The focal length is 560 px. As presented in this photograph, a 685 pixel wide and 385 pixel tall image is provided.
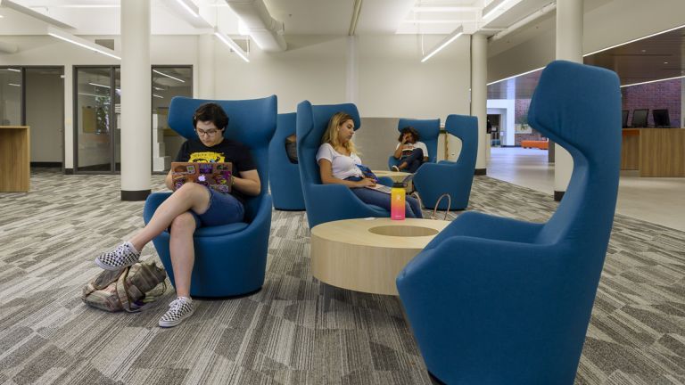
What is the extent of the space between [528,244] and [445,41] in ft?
34.0

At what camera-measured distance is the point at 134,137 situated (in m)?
8.30

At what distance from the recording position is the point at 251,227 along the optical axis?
126 inches

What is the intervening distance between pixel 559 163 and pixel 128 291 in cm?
721

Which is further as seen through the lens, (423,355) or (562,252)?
(423,355)

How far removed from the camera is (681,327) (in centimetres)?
277

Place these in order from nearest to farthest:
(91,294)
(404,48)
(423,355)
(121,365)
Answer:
(423,355) < (121,365) < (91,294) < (404,48)

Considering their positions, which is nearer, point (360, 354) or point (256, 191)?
point (360, 354)

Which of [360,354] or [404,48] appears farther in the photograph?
[404,48]

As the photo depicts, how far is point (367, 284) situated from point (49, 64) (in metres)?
13.7

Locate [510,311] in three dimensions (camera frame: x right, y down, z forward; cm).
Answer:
(51, 36, 167)

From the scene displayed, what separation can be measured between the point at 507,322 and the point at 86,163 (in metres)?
14.4

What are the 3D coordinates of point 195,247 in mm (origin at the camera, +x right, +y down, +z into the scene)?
(-804, 301, 3043)

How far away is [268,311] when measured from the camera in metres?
3.01

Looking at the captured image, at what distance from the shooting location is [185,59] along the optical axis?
1355 cm

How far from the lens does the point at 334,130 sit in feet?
14.9

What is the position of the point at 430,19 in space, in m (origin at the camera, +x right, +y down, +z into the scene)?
(2.09, -4.13, 13.23)

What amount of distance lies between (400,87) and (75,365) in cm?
1209

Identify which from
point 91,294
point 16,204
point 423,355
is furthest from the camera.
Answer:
point 16,204

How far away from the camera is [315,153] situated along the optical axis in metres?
4.79

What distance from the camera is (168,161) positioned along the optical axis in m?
14.6

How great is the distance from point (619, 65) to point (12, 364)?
53.7 feet

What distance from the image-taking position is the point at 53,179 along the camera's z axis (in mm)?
12195
